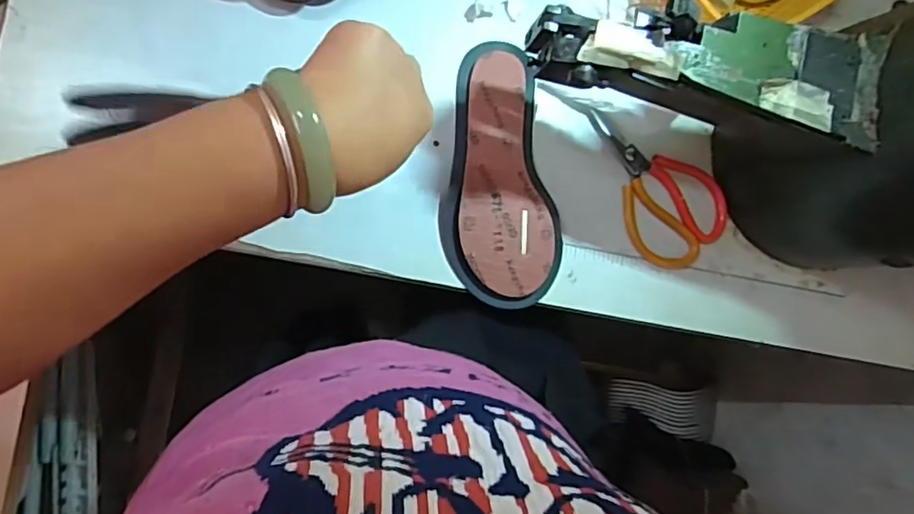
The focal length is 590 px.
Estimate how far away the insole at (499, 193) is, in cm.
58.1
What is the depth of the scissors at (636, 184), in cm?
60.0
